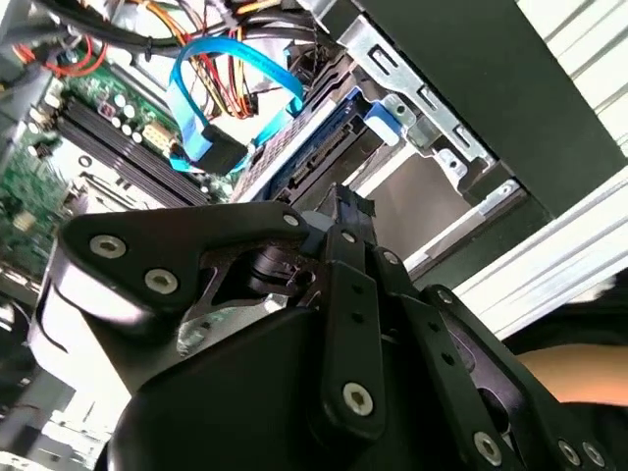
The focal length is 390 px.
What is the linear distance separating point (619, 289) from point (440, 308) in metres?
0.83

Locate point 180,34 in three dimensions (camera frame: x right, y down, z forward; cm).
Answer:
(-7.8, -11.6, 22.5)

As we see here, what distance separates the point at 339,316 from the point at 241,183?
0.17m

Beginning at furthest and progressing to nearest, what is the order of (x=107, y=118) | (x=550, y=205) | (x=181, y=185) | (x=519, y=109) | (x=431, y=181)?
(x=181, y=185) > (x=107, y=118) > (x=431, y=181) > (x=550, y=205) > (x=519, y=109)

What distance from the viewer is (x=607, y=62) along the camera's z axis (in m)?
0.30

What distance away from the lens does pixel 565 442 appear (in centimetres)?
8.3

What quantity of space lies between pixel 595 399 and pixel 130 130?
23.42 inches

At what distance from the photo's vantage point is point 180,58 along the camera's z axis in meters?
0.15

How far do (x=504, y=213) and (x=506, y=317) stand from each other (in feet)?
1.06

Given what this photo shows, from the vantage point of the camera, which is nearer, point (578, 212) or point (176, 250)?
point (176, 250)

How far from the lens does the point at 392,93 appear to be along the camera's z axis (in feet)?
0.52

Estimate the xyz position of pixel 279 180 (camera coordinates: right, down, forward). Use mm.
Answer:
(-17, -27, 194)

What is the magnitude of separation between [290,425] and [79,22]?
0.24m

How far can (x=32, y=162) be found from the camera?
332 millimetres

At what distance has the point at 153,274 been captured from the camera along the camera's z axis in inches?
2.84

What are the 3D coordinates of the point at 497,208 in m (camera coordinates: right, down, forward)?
(0.084, -0.011, 0.175)

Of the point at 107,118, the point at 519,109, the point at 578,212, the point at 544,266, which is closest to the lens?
the point at 519,109

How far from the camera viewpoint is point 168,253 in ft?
0.26

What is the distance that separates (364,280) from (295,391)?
0.04 m

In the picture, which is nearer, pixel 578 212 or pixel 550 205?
pixel 550 205

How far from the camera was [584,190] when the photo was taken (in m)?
0.16

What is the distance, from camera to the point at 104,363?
0.07m
